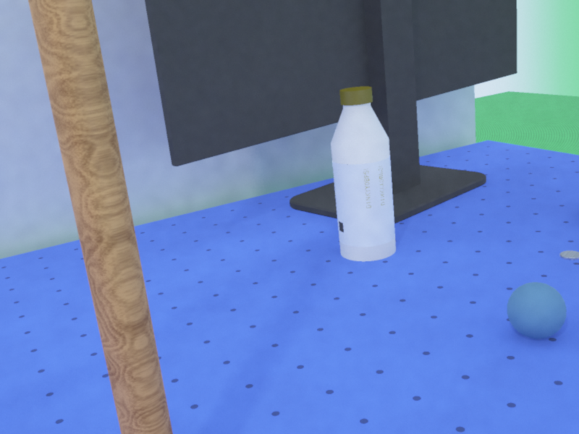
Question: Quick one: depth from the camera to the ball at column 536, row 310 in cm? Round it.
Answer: Approx. 46 cm.

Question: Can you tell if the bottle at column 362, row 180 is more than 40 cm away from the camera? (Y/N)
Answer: Y.

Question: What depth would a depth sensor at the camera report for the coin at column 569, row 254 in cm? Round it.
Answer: Approx. 61 cm.

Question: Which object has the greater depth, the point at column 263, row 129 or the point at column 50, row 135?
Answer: The point at column 50, row 135.

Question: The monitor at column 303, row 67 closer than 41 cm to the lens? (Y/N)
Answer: N.

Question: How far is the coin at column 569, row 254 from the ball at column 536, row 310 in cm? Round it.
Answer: Approx. 18 cm.

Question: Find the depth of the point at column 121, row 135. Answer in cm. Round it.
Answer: Approx. 86 cm.

